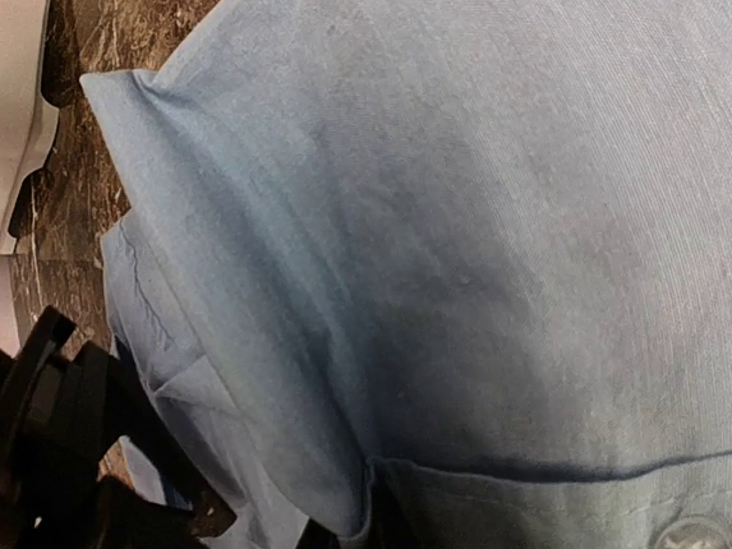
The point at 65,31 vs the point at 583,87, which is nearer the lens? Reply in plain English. The closer one is the point at 583,87.
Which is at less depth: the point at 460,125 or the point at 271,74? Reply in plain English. Going with the point at 460,125.
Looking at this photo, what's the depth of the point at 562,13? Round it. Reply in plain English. Around 8 cm.
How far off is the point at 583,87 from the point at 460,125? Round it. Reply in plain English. roughly 3 cm
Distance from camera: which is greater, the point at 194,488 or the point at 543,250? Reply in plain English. That would be the point at 194,488.
